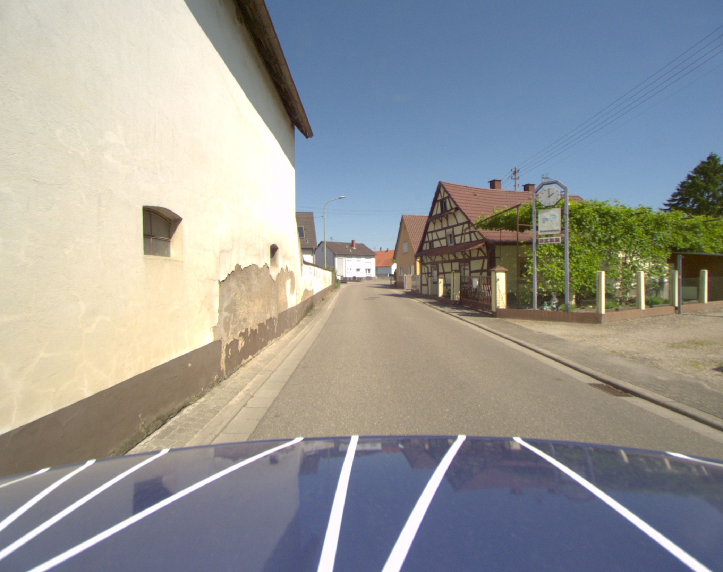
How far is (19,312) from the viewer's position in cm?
181

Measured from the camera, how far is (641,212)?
524 inches

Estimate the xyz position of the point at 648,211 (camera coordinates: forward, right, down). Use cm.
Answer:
(1357, 1215, -317)

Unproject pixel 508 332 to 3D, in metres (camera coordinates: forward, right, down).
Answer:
(8.77, 4.00, 1.28)

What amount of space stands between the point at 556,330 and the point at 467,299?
24.0ft

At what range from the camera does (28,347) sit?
6.10 ft

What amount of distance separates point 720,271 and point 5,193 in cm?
1978

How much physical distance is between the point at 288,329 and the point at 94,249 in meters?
5.95

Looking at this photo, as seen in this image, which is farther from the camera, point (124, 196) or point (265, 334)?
point (265, 334)

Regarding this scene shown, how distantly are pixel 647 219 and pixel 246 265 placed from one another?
54.5 ft

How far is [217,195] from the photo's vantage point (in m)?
4.21

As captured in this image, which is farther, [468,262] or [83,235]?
[468,262]

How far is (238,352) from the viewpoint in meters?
4.98

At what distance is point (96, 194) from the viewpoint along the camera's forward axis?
232 cm

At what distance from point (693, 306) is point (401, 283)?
87.5 feet

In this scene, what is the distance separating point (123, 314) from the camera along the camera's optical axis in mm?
2588

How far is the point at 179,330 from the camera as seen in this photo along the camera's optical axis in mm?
3374

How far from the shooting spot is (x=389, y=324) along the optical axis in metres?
10.4

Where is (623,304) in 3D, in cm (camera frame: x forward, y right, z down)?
(1259, 1022, 69)

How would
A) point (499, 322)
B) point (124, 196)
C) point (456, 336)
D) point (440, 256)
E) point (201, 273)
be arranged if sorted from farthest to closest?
point (440, 256) > point (499, 322) > point (456, 336) > point (201, 273) > point (124, 196)

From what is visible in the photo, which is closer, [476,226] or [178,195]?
[178,195]

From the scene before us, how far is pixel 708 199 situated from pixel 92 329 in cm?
6195

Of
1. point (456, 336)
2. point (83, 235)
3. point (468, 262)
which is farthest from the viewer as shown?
point (468, 262)
